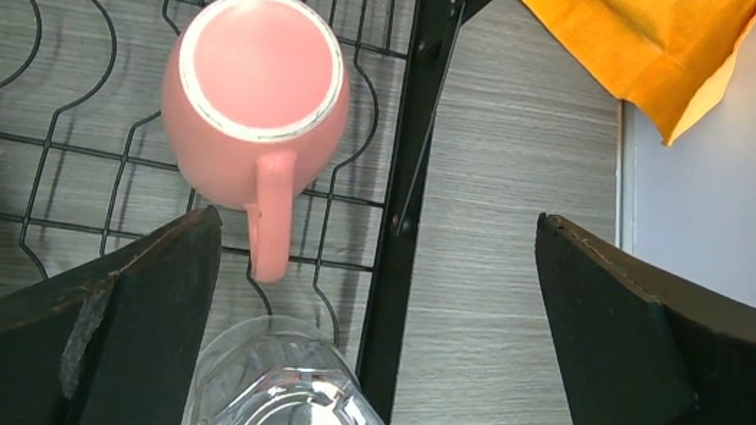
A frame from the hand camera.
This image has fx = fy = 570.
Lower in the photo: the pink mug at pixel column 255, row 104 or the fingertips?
In the photo, the fingertips appear lower than the pink mug at pixel column 255, row 104.

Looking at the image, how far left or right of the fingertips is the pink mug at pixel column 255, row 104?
Lining my fingers up with the pink mug at pixel column 255, row 104 takes a sideways move of 44 millimetres to the left.

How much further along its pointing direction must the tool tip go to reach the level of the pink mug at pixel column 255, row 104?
The along-axis distance from the fingertips to the pink mug at pixel column 255, row 104 works out to 59 millimetres.

